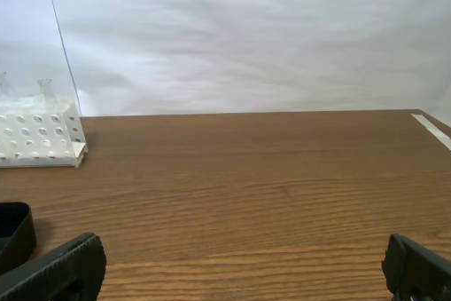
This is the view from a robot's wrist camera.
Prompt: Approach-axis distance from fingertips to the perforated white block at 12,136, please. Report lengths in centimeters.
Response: 26

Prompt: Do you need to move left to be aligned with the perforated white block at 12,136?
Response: Yes.

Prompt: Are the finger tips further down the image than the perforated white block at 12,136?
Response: Yes.

